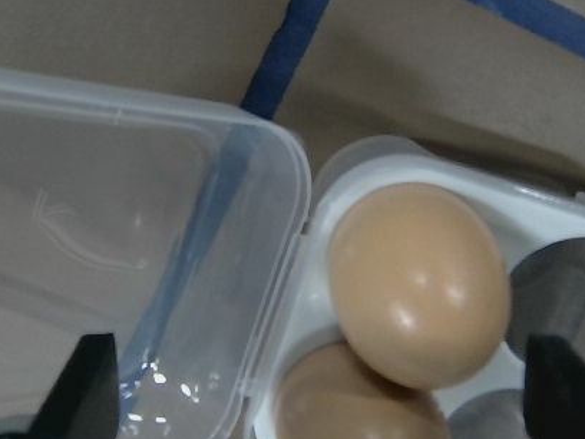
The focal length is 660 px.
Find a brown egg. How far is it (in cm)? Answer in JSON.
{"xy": [420, 287], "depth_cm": 14.2}
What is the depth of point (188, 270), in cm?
20.2
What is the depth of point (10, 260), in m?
0.20
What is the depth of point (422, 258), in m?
0.14
